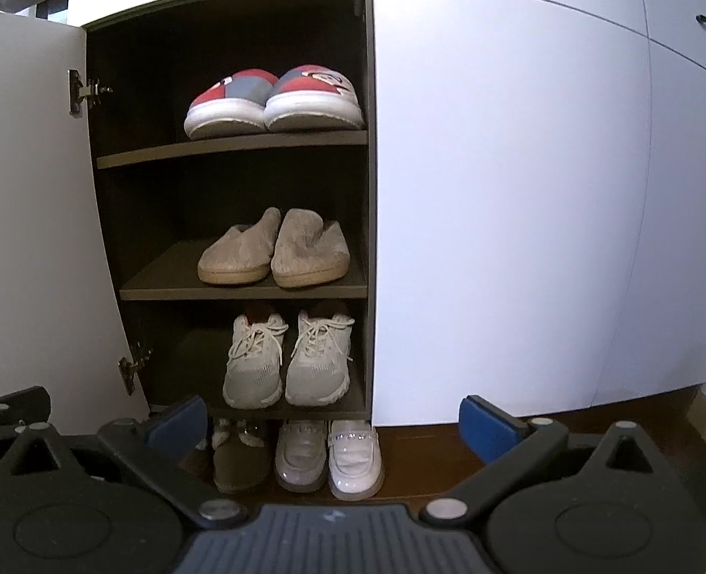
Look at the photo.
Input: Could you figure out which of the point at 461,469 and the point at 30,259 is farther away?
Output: the point at 461,469
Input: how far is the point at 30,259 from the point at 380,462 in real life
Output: Roughly 58.9 centimeters in a straight line.
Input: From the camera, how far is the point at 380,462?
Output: Somewhere near 60.2 centimeters.
